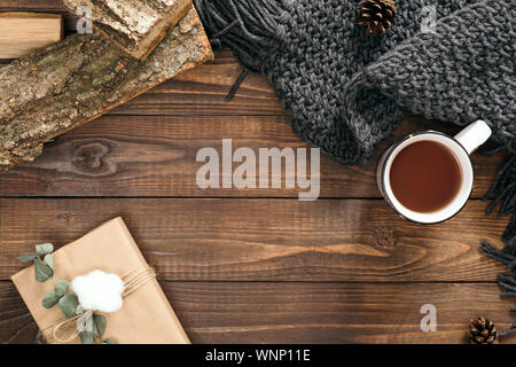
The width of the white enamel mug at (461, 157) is 7.8 cm.
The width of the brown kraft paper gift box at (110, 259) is 11.2 cm.
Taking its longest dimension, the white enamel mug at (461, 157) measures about 11.2 cm.
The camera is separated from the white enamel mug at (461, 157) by 58.5 cm.
